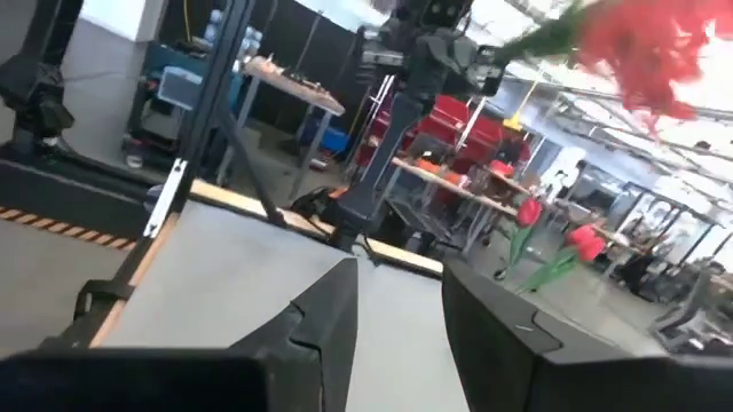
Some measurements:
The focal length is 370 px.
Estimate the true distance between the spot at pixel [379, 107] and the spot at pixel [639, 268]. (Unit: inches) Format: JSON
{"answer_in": 160.5}
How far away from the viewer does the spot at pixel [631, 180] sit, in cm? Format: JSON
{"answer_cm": 484.6}
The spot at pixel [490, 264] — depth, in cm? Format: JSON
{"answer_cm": 403.1}
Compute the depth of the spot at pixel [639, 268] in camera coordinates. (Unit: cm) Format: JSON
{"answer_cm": 490.7}
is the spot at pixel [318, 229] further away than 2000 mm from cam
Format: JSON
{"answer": false}
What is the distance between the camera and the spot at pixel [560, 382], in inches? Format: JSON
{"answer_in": 2.0}
